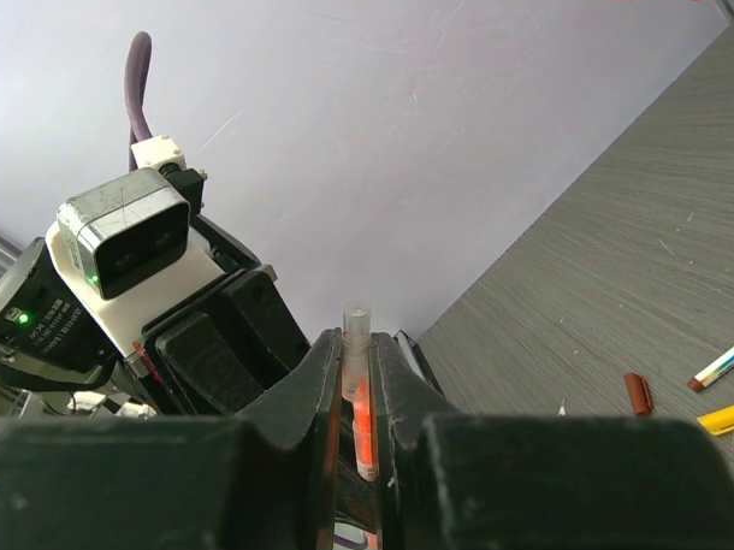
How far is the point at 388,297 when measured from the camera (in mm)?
806

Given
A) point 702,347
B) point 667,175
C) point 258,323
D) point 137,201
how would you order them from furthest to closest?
point 667,175 > point 702,347 > point 258,323 > point 137,201

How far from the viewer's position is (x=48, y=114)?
2.157 ft

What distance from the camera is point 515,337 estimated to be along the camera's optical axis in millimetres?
578

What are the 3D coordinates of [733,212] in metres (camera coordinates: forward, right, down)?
(0.451, 0.350, -0.060)

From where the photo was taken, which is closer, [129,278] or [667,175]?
[129,278]

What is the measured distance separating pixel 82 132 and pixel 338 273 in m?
0.428

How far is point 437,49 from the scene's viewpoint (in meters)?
0.696

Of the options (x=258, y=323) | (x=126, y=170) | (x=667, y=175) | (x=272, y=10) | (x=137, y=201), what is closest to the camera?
(x=137, y=201)

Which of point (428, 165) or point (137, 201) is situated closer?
point (137, 201)

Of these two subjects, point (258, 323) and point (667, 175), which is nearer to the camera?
point (258, 323)

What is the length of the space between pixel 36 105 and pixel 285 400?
0.763 m

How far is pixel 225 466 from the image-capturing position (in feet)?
0.108

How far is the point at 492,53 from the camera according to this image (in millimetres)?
707

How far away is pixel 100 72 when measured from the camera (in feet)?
2.132

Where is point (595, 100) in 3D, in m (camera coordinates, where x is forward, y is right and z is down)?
(0.746, 0.359, -0.274)

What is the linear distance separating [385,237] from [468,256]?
147 mm

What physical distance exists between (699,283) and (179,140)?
26.21 inches

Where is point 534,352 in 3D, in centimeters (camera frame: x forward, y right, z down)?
(53.6, 19.1, 8.8)

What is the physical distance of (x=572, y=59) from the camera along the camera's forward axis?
72.3 cm

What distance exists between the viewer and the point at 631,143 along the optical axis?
66.5 cm

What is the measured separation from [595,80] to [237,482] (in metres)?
0.851

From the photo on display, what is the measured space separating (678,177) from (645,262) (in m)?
0.129
